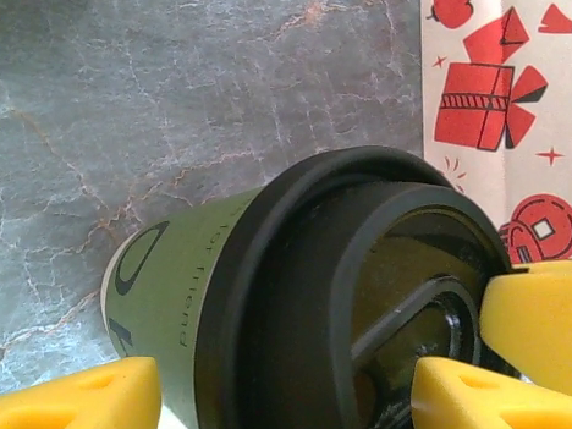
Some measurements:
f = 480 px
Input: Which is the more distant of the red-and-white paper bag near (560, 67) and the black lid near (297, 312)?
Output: The red-and-white paper bag.
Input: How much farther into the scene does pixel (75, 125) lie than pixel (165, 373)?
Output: Roughly 6.3 centimetres.
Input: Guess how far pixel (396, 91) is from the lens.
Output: Roughly 28.6 centimetres.
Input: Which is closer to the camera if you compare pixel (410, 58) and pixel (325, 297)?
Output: Pixel (325, 297).
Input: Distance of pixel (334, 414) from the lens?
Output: Roughly 7.6 centimetres.
